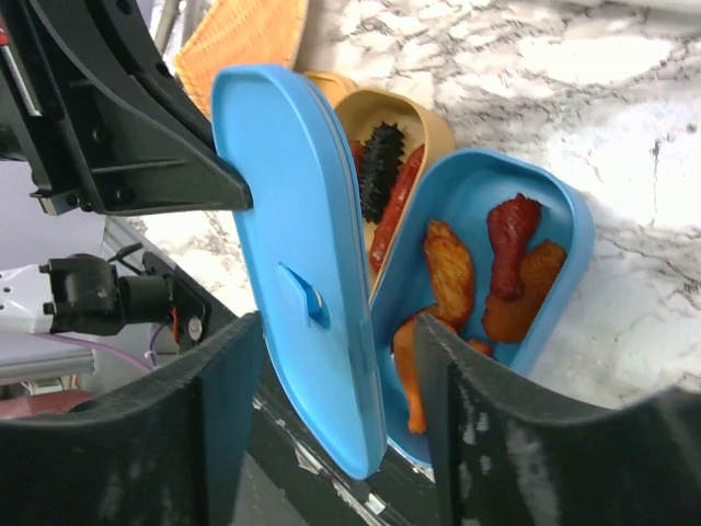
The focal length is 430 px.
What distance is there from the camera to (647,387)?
0.221 m

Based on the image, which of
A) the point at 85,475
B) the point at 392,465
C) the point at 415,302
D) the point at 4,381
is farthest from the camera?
the point at 4,381

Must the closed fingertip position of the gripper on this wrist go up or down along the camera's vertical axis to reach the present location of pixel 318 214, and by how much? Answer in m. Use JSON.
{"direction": "up", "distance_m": 0.037}

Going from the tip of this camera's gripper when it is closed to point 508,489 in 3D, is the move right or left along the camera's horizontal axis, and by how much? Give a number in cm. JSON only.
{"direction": "right", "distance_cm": 2.6}

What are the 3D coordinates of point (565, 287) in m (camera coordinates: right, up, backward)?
(0.108, -0.011, -0.218)

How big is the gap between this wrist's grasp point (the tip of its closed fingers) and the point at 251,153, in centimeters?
8.4

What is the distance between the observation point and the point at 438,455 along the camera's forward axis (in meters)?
0.091

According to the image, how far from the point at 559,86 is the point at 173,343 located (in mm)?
538

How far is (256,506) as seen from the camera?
448 millimetres

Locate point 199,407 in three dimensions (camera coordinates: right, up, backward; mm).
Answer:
(-30, -27, -82)

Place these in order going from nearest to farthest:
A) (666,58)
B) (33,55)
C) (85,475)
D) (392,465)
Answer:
(85,475) < (33,55) < (666,58) < (392,465)

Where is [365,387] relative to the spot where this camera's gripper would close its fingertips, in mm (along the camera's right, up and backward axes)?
(10, -26, -13)

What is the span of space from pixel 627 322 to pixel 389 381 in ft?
0.521

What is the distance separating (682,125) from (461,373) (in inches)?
8.26

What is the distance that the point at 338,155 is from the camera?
0.123m

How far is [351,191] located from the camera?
0.127 metres

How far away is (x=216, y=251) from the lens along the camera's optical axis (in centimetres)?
51.3

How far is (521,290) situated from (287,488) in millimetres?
312

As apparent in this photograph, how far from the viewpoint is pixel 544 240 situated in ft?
0.807

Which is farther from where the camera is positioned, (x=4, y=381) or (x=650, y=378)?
(x=4, y=381)

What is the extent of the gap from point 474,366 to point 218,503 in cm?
6.3

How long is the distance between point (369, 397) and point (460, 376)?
0.085 m

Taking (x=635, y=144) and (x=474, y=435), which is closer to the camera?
(x=474, y=435)

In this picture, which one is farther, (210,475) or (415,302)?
(415,302)

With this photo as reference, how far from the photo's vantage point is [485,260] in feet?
0.883

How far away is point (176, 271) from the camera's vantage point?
1.910 feet

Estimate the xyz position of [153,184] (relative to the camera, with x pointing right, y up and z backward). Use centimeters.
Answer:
(-10.1, 4.1, -21.5)
